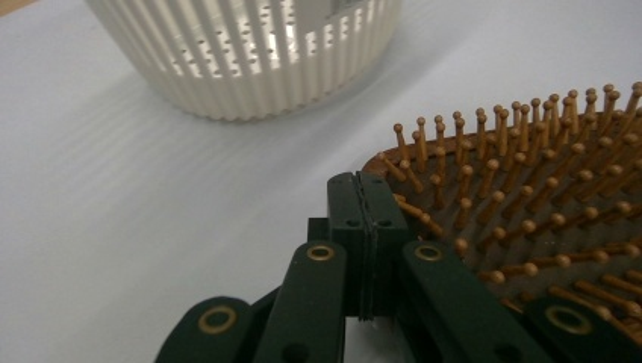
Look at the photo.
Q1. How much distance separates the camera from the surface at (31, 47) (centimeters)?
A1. About 19.9 centimeters

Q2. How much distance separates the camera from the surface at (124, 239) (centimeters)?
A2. About 13.1 centimeters

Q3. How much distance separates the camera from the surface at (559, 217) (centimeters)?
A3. About 8.7 centimeters

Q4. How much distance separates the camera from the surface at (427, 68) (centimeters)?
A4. About 17.3 centimeters

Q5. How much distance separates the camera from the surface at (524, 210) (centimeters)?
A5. About 9.8 centimeters

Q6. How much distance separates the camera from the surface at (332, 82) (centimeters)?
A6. About 15.5 centimeters

